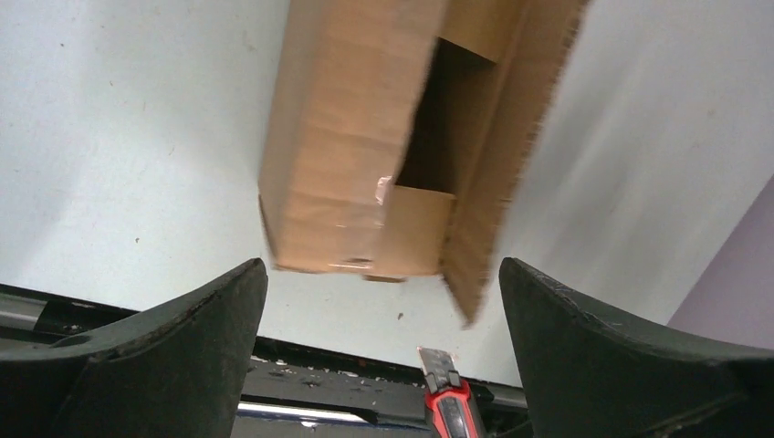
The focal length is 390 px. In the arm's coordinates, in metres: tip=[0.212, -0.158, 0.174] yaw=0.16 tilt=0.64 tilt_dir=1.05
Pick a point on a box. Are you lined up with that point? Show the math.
Box: pixel (417, 79)
Where the gripper would land if lowered straight down: (343, 222)
Gap right in the image ≈ 0.037 m
Gap up in the image ≈ 0.064 m
Image right, in the arm's axes = (cos(yaw), sin(yaw)) = (cos(0.16), sin(0.16)) = (0.987, 0.159)
Image up, in the arm's axes = (-sin(yaw), cos(yaw)) = (-0.159, 0.987)
Move = gap right * image right + gap up * image up = 0.037 * (0.987, 0.159) + 0.064 * (-0.159, 0.987) = (0.026, 0.069) m
Target = tip + move = (0.212, -0.158) + (0.026, 0.069) = (0.238, -0.089) m
Distance to move = sqrt(0.026^2 + 0.069^2) = 0.074 m
Lined up (within 0.02 m)? 0.074 >= 0.02, so no
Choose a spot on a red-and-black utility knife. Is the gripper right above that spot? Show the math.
Red-and-black utility knife: pixel (453, 415)
Where the gripper would land if lowered straight down: (343, 222)
Gap right in the image ≈ 0.054 m
Gap up in the image ≈ -0.126 m
Image right, in the arm's axes = (cos(yaw), sin(yaw)) = (cos(0.16), sin(0.16)) = (0.987, 0.159)
Image up, in the arm's axes = (-sin(yaw), cos(yaw)) = (-0.159, 0.987)
Move = gap right * image right + gap up * image up = 0.054 * (0.987, 0.159) + (-0.126) * (-0.159, 0.987) = (0.073, -0.116) m
Target = tip + move = (0.212, -0.158) + (0.073, -0.116) = (0.285, -0.274) m
Distance to move = sqrt(0.073^2 + (-0.116)^2) = 0.137 m
Lined up (within 0.02 m)? 0.137 >= 0.02, so no
